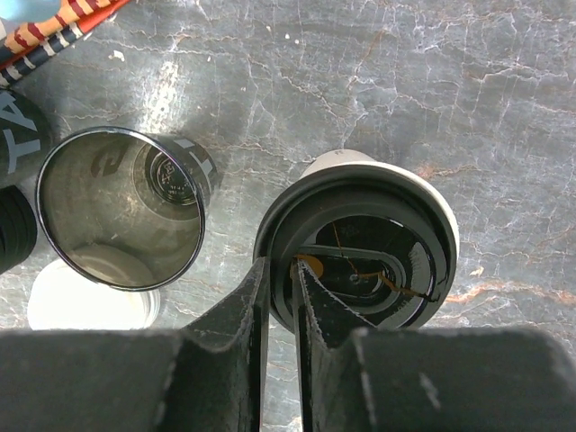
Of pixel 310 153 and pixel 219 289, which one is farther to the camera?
pixel 219 289

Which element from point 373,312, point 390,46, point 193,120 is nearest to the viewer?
point 373,312

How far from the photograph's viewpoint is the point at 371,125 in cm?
25.0

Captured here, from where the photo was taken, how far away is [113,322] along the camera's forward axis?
0.897 ft

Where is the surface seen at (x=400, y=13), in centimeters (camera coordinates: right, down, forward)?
(7.4, -13.3, 22.7)

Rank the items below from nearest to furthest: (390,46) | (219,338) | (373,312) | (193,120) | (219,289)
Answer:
(219,338) → (373,312) → (390,46) → (193,120) → (219,289)

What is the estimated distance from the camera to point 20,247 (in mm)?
276

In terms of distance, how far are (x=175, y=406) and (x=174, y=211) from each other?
0.820 ft

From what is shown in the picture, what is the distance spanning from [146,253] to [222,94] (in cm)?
12.1

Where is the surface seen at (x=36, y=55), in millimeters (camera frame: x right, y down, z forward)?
(-173, -111, 240)

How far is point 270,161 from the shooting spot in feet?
0.86

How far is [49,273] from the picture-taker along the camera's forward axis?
0.27 meters

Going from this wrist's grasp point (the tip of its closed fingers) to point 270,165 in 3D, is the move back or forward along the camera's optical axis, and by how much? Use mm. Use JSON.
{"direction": "forward", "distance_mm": 114}

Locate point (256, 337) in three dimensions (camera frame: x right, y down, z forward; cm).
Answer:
(-0.7, 2.9, 8.5)

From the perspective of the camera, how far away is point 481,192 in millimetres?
262

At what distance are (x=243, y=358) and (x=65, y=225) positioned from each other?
181 millimetres

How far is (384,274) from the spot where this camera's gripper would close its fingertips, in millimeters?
48

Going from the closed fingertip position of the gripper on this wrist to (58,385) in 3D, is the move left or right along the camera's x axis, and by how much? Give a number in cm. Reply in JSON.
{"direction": "left", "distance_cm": 1.8}

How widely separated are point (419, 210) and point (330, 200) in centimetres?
4.0

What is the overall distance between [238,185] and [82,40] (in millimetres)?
146

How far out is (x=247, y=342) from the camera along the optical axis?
0.07 m

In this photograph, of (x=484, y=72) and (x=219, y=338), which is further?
(x=484, y=72)

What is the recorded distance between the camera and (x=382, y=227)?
0.15 meters

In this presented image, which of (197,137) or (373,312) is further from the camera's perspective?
(197,137)

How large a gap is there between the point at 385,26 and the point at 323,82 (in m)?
0.05

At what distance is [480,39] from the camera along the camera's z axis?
22.9cm

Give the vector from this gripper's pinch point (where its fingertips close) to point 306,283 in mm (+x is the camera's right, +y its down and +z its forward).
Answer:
(8, 0, -36)
